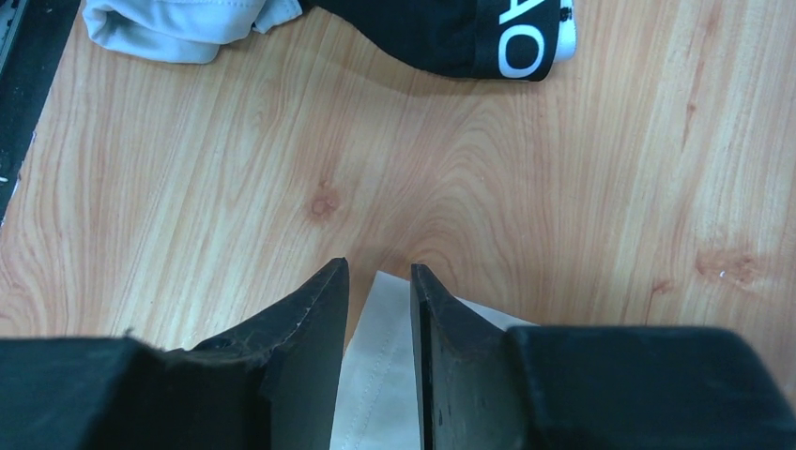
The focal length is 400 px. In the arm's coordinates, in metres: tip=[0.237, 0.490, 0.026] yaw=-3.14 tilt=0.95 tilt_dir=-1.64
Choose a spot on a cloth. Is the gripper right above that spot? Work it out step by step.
Cloth: at (376, 421)
Where the gripper would land: (376, 270)
Offset right in the picture ≈ 0.001 m
Offset up in the picture ≈ -0.058 m
Picture right, in the arm's axes = (cos(yaw), sin(yaw)) = (cos(-3.14), sin(-3.14)) = (-1.000, -0.002)
Picture up, in the arm's axes = (-sin(yaw), cos(yaw)) = (0.002, -1.000)
Move = offset right · picture right + offset up · picture up = 0.001 · (-1.000, -0.002) + (-0.058) · (0.002, -1.000) = (-0.001, 0.058) m
New position = tip + move = (0.237, 0.490) + (-0.001, 0.058) = (0.236, 0.548) m
Distance to move = √((-0.001)² + 0.058²) = 0.058 m
Lined up (within 0.02 m)? 0.058 ≥ 0.02, so no
